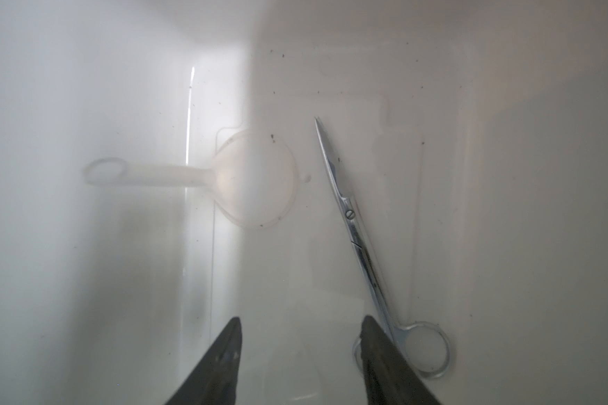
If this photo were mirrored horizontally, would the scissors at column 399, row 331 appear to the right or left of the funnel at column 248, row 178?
Left

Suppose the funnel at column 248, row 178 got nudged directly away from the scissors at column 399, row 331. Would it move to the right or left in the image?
Left

